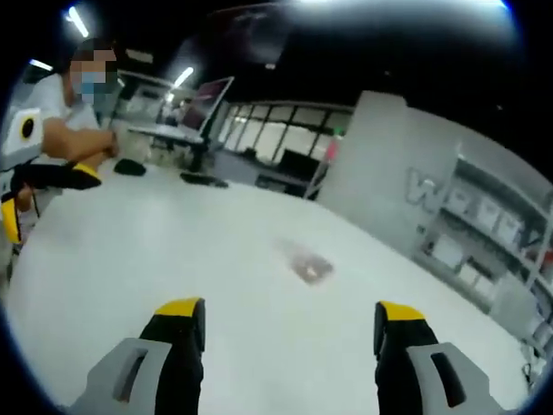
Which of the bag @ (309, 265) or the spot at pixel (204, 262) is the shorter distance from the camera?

That would be the spot at pixel (204, 262).

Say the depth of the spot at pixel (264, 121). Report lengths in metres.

The camera is 4.865 metres from the spot at pixel (264, 121).

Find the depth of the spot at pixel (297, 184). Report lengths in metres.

The depth is 2.711 metres.

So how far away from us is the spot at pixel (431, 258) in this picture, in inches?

Close to 60.6 inches.

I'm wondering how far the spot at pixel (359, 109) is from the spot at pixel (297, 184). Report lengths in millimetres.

It's about 1582 millimetres.

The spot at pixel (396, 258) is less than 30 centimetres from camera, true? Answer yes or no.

No.

